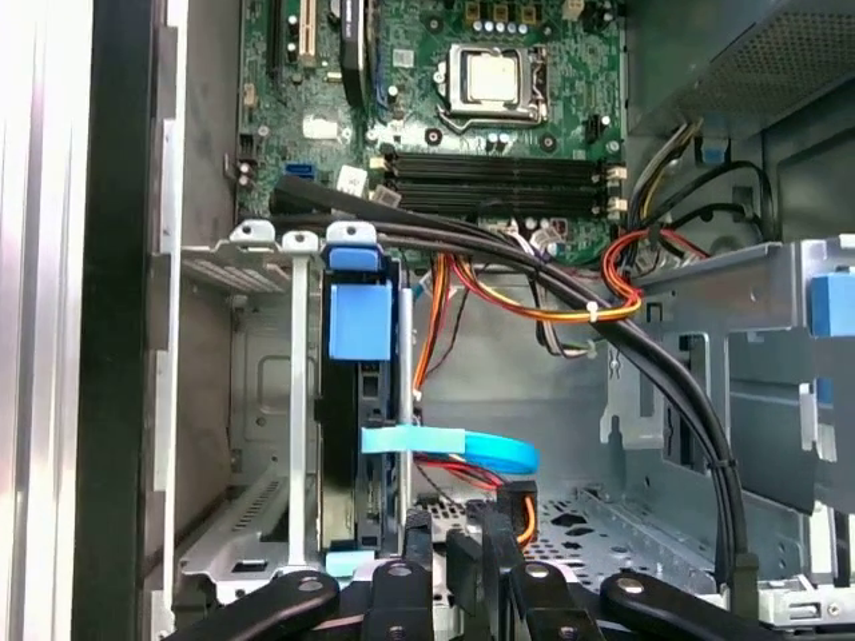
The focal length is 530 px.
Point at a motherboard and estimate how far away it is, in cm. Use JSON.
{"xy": [476, 112], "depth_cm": 33.3}
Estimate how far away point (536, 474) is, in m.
0.343
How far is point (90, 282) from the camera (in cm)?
16.0
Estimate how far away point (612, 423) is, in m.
0.298
